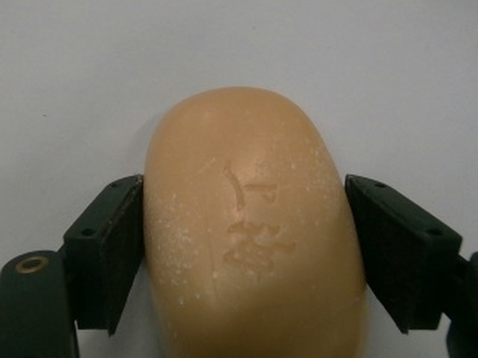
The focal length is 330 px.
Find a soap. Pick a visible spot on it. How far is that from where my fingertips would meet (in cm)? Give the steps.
Where the fingertips would meet: at (236, 200), depth ≈ 11.4 cm
Soap: at (254, 254), depth ≈ 6.9 cm
Forward = object depth − fingertip depth = 6.9 − 11.4 = -4.5 cm
Right of the fingertips ≈ 0.0 cm
Down from the fingertips ≈ 0.8 cm
Straight-line distance = √(forward² + right² + down²) = √((-4.5)² + 0.0² + 0.8²) = 4.6 cm
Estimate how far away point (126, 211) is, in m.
0.076
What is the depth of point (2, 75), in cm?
12.9
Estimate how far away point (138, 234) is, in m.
0.085
